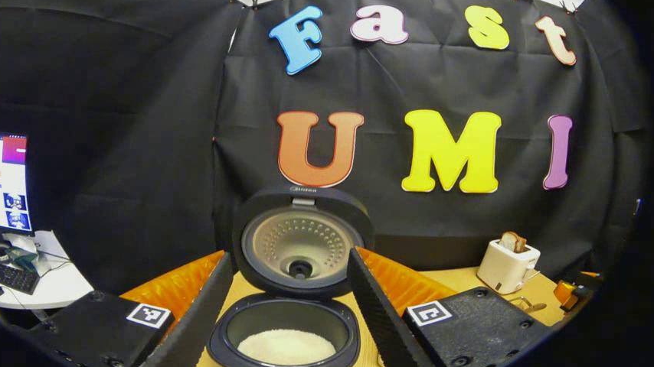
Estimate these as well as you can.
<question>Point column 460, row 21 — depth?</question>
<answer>595 mm</answer>
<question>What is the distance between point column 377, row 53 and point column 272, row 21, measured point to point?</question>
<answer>510 mm</answer>
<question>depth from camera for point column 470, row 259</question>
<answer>745 mm</answer>
